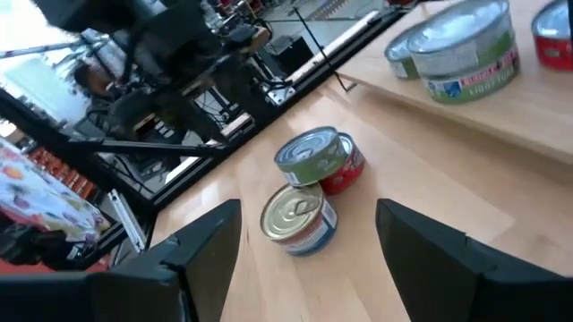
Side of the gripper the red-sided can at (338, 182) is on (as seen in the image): right
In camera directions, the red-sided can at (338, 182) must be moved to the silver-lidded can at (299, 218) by 5.1cm left, 3.7cm down and 4.2cm back.
